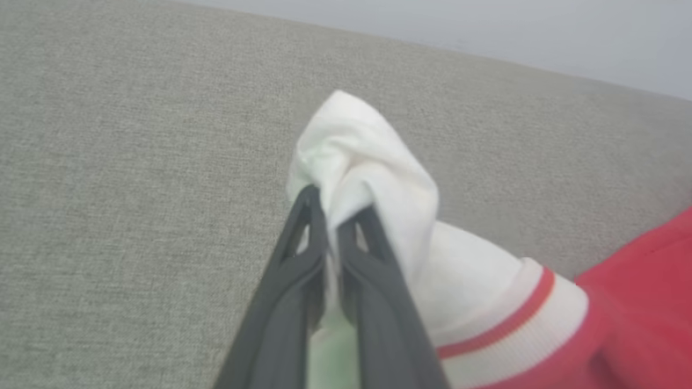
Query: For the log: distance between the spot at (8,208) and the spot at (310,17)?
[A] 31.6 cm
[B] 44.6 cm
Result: B
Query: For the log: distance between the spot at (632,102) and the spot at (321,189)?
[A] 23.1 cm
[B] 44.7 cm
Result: B
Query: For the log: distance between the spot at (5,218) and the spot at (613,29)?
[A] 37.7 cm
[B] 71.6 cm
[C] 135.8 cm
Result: B
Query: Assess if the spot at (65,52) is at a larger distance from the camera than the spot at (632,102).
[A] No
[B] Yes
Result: A
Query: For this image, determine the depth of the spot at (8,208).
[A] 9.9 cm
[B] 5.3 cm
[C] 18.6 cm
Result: C
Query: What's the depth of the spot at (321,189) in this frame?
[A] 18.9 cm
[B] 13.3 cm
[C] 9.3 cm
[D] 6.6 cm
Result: C
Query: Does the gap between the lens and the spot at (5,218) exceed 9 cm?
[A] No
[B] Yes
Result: B
